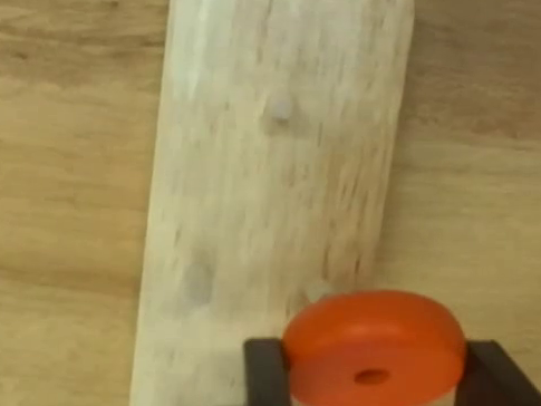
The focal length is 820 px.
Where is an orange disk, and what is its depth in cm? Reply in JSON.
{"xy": [375, 342], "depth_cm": 15.5}
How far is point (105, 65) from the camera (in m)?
0.19
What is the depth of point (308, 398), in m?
0.17
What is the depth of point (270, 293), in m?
0.19
